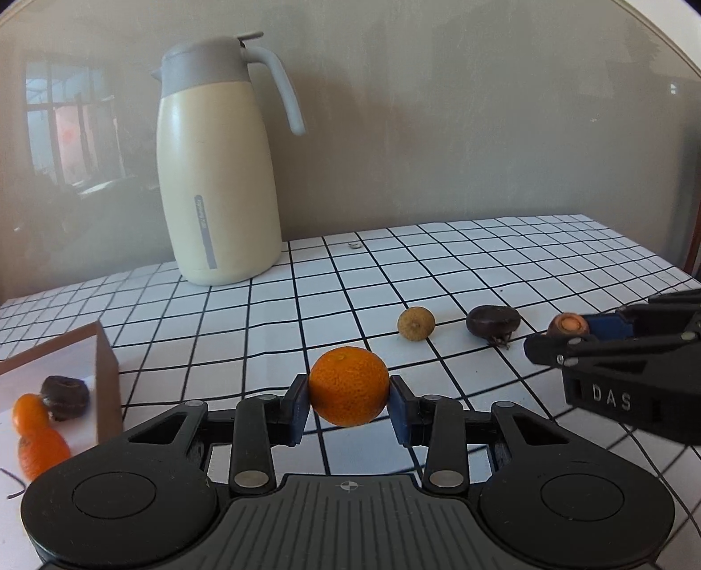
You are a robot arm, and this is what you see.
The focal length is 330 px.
### I need to know: is pixel (97,486) nearer the camera than pixel (441,433) is? (Y/N)
Y.

### I need to know: is pixel (549,181) nearer the camera than pixel (266,406) is? (Y/N)
N.

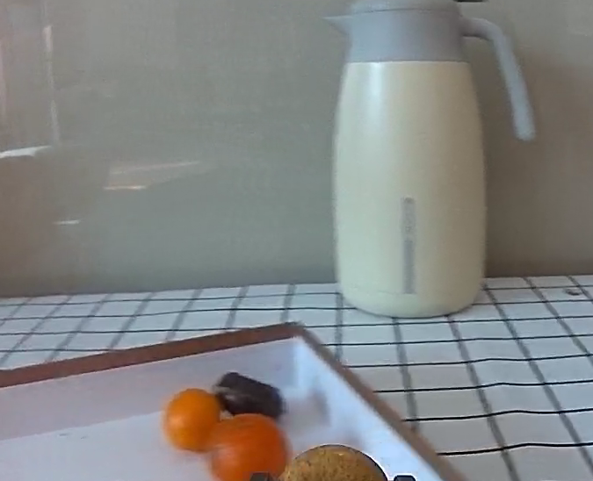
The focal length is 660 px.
### I need to know: is pixel (18,226) nearer the camera than pixel (195,372) is? (Y/N)
N.

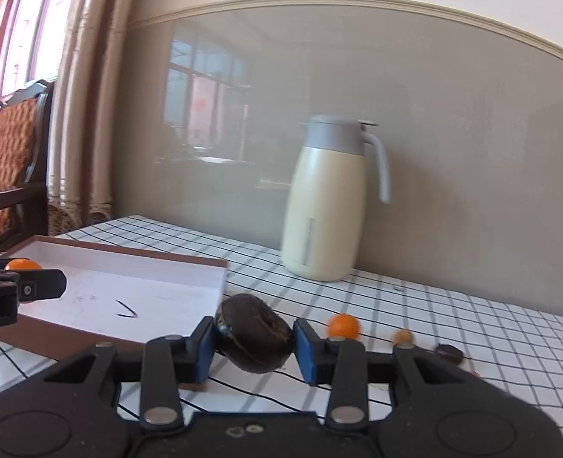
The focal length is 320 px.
### I need to know: is pixel (270,326) nearer the camera than pixel (210,244) is? (Y/N)
Y.

